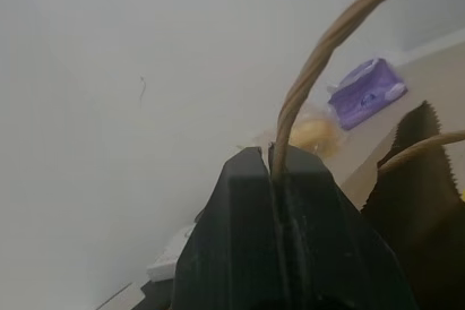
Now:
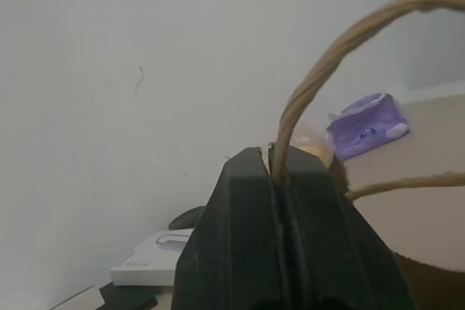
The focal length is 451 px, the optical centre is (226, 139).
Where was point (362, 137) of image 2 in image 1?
[363, 104]
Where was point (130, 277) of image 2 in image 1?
[165, 271]
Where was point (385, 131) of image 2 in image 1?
[384, 94]
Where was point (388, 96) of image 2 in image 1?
[381, 60]
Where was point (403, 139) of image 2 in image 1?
[402, 99]
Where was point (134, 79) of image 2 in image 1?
[137, 88]
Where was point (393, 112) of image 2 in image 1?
[389, 75]
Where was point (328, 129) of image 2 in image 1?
[329, 102]
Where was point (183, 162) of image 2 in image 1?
[197, 157]
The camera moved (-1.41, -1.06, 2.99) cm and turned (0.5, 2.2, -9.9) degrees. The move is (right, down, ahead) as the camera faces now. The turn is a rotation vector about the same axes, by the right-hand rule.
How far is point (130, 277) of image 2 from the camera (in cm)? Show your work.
Same point in image 1: (165, 271)
Lens distortion: small
With the camera's turn undone = (165, 271) rotated by (-0.5, -2.2, 9.9) degrees = (125, 262)
Disparity in y = 262 - 277 = -15 px
Pixels from centre = 262 - 139 = 123 px
Depth = (focal length * move down - pixels from centre * move ahead) / disparity = (451 * (-1.06) - 123 * 2.99) / (-15) = (-478.06 - 367.77) / (-15) = -845.83 / (-15) = 56.4 cm
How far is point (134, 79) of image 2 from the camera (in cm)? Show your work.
Same point in image 1: (137, 88)
Lens distortion: small
With the camera's turn undone = (137, 88) rotated by (-0.5, -2.2, 9.9) degrees = (129, 75)
Disparity in x = 129 - 134 = -5 px, too small to triangulate
Depth by eye ~ 70.3 cm
